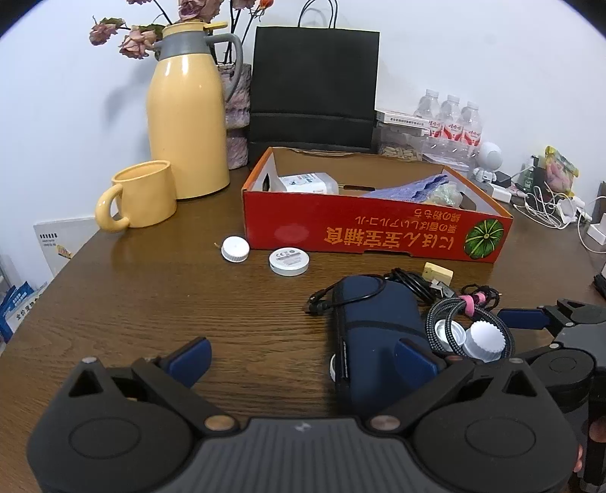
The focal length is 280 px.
(1) Need depth of the spot at (155, 152) from the camera. Use mm. Leave out the unit.
Solution: 383
(2) How far does the spot at (98, 164) lie from the point of view of this shot, in mm? Leave out the unit.
Solution: 627
(3) What is the Euclidean distance between the spot at (430, 226) and the spot at (151, 238), in mm? Leave out the unit.
Solution: 342
(4) What is the distance between the camera and the spot at (151, 238), in mm? Leave out the unit.
Solution: 331
